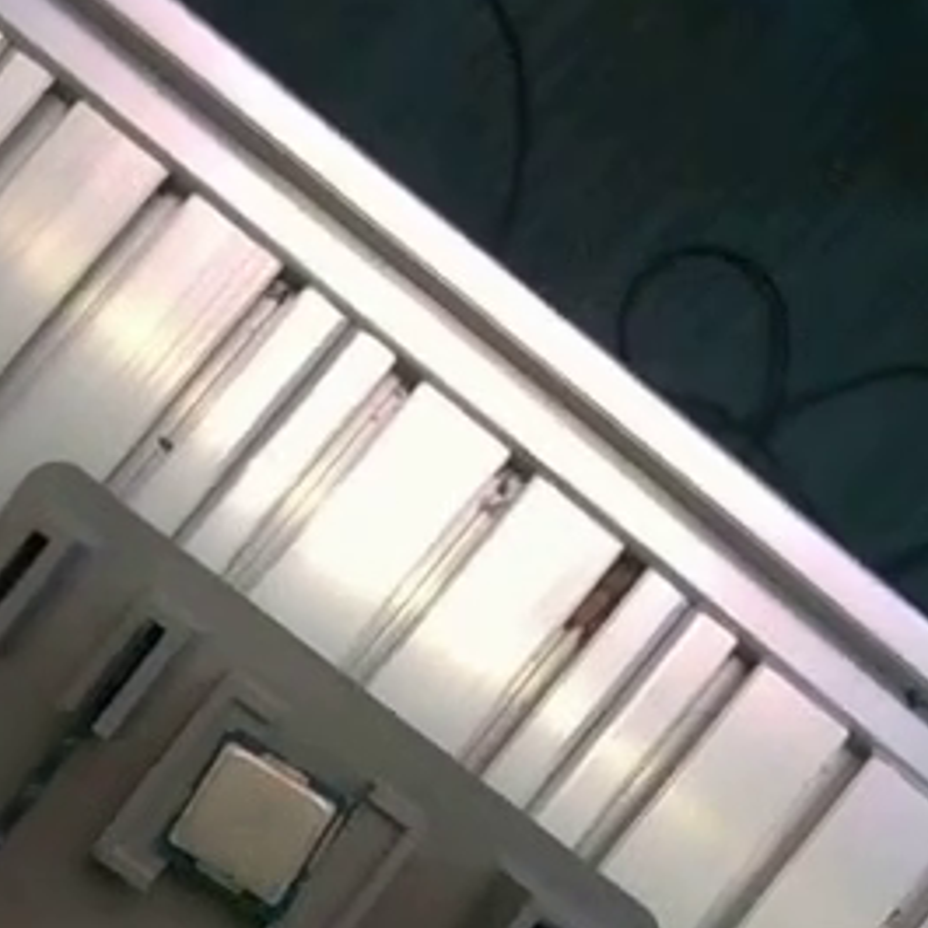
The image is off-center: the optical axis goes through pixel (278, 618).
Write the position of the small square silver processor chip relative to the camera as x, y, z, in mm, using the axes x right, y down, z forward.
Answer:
(-5, 50, 350)
